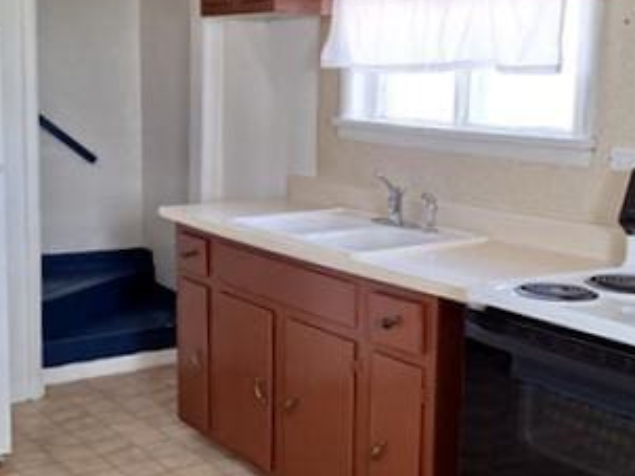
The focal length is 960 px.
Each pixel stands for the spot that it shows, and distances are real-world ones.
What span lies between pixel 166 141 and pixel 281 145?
122cm

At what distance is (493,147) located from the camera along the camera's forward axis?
3089 millimetres

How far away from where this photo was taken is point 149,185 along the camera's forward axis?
5.37m

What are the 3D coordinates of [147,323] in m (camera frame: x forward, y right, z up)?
(4.72, -0.82, -0.42)

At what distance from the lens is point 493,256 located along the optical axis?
2.80 meters

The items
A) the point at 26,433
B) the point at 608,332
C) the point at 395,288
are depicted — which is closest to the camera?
the point at 608,332

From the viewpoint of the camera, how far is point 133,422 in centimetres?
394

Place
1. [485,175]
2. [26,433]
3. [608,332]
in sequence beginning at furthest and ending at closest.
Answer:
[26,433] → [485,175] → [608,332]

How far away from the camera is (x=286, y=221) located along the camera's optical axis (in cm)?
342

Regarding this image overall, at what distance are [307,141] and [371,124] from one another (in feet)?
1.49

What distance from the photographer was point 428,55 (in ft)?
10.4

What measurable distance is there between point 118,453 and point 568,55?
2.14m

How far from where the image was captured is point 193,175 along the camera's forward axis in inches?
180

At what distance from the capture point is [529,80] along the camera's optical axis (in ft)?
9.96

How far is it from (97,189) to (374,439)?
300 centimetres

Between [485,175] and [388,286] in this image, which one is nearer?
[388,286]

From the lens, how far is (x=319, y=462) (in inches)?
118

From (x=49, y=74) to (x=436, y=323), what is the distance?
3.31 m

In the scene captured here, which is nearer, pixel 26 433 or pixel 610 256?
pixel 610 256

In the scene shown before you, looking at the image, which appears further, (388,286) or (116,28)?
(116,28)

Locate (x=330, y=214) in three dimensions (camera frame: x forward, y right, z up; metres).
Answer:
(3.60, 0.05, 0.09)

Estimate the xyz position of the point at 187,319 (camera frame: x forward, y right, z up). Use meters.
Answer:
(3.68, -0.49, -0.31)

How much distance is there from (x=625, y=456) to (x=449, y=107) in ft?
5.77
